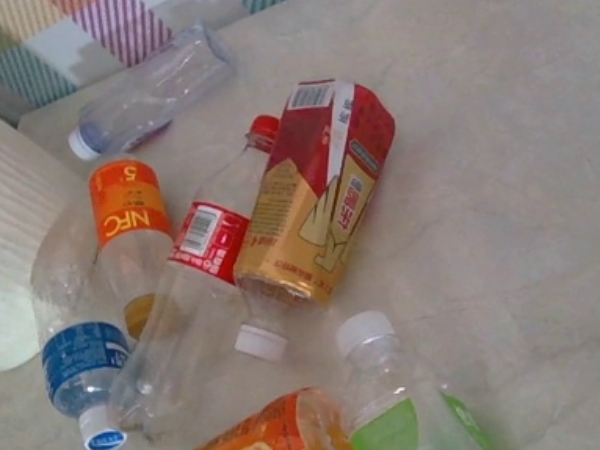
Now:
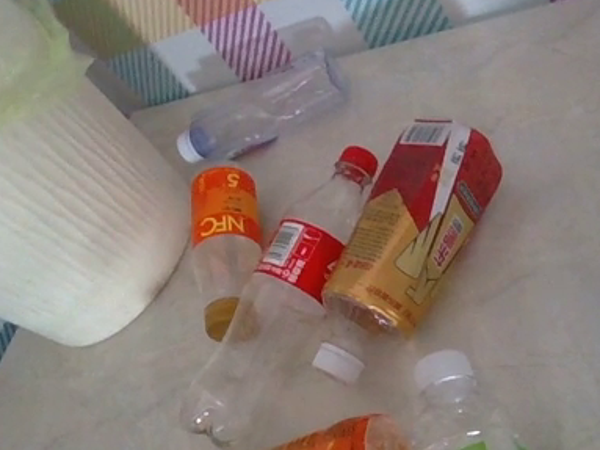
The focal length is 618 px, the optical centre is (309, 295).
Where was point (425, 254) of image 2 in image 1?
[328, 220]
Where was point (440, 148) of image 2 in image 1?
[327, 109]
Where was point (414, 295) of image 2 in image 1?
[323, 263]
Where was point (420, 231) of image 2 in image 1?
[319, 197]
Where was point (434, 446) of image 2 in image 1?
[364, 410]
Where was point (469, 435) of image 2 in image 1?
[395, 393]
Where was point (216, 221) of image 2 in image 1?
[120, 219]
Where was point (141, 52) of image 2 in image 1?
[15, 52]
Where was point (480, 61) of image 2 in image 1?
[359, 12]
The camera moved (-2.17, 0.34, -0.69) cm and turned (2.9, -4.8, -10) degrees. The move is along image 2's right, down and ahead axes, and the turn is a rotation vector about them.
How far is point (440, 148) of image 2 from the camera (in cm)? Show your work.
Match in image 1: (327, 109)
Lens distortion: small
With the camera's turn undone = (327, 109) rotated by (-2.9, 4.8, 10) degrees = (407, 152)
Shift in x = 407 - 440 = -33 px
Pixels from centre = 407 - 309 = 98 px
Depth = (focal length · move right - pixels from centre · move ahead) / shift = (618 · (-2.17) - 98 · (-0.69)) / (-33) = (-1341.06 - (-67.62)) / (-33) = -1273.44 / (-33) = 38.6 cm
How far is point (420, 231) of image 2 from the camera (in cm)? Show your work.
Match in image 1: (319, 197)
Lens distortion: small
With the camera's turn undone = (319, 197) rotated by (-2.9, 4.8, 10) degrees = (385, 236)
Shift in x = 385 - 420 = -35 px
Pixels from centre = 385 - 309 = 76 px
Depth = (focal length · move right - pixels from centre · move ahead) / shift = (618 · (-2.17) - 76 · (-0.69)) / (-35) = (-1341.06 - (-52.44)) / (-35) = -1288.62 / (-35) = 36.8 cm
